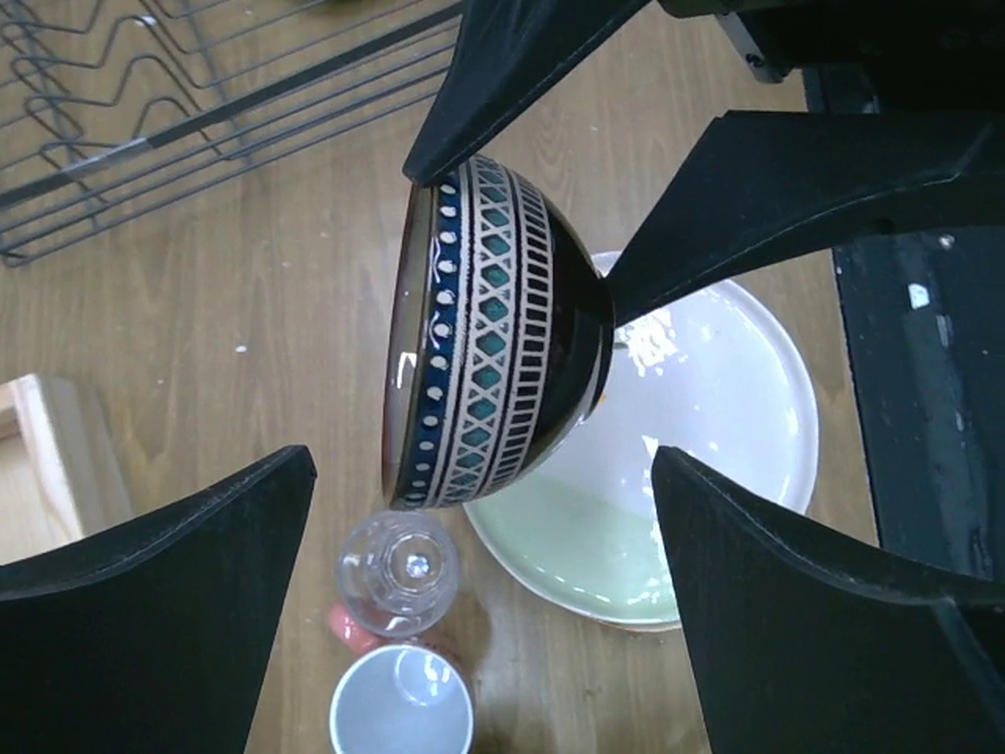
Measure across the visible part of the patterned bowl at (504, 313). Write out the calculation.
Real span ~ 8.7 cm
Edge pixels: (485, 493), (517, 174)
Apparent span = sqrt((517 - 485)**2 + (493 - 174)**2) = 321 px
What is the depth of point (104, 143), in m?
0.44
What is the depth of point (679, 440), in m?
0.36
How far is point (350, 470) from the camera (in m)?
0.40
